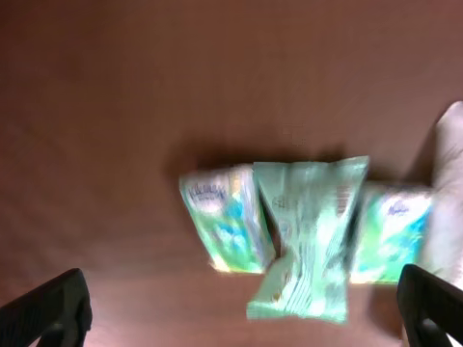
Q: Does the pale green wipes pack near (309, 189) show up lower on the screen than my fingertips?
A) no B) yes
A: A
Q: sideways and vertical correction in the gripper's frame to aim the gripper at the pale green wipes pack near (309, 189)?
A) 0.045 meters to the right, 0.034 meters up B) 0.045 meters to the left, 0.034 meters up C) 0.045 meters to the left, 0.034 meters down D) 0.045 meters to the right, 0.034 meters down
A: D
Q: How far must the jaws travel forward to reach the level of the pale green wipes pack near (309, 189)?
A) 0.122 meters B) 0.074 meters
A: A
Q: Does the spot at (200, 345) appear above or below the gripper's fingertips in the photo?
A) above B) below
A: B
